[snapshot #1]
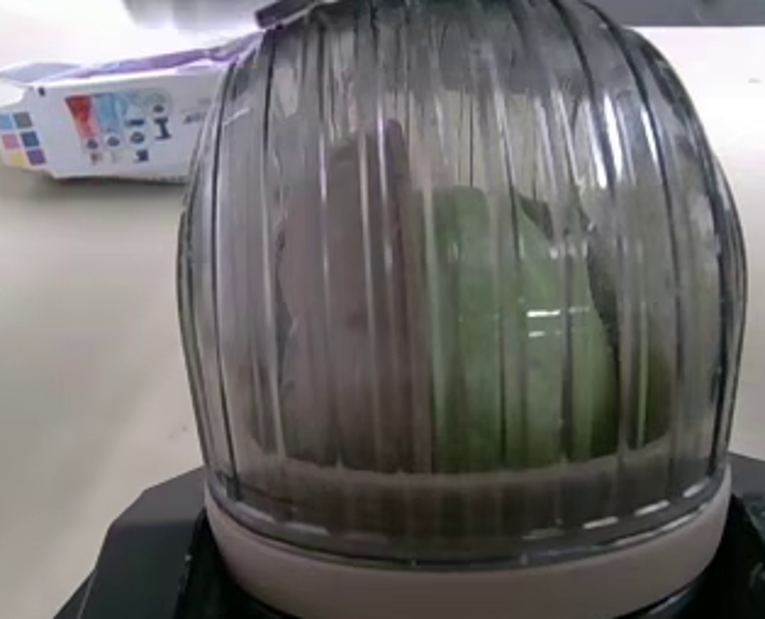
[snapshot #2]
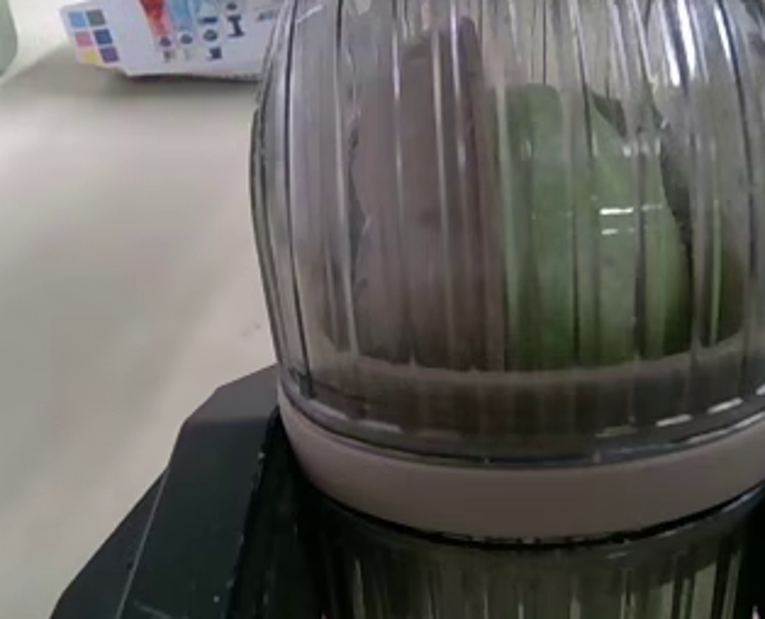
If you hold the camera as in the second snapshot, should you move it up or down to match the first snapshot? up
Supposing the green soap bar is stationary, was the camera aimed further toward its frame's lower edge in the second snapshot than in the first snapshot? yes
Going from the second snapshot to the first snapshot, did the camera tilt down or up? up
